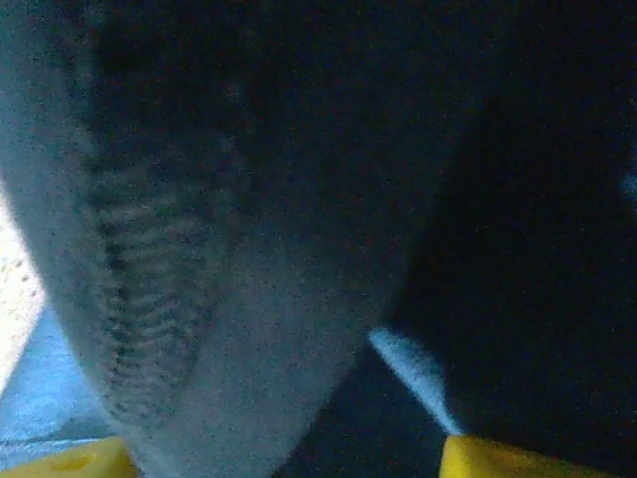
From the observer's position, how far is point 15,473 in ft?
0.234

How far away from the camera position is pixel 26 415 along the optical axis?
0.147 m

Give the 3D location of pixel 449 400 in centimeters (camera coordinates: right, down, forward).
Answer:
(2.7, 3.3, 10.6)

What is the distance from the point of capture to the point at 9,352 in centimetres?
16.1

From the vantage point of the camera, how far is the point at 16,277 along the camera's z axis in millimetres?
178

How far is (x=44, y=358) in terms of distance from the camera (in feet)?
0.512

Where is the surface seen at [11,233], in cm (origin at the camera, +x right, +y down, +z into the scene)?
(-11.9, -0.2, 19.1)

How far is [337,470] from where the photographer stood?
0.360ft

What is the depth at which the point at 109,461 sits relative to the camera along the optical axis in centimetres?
7.7

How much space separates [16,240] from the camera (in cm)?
18.8

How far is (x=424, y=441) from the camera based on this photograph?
4.16 inches
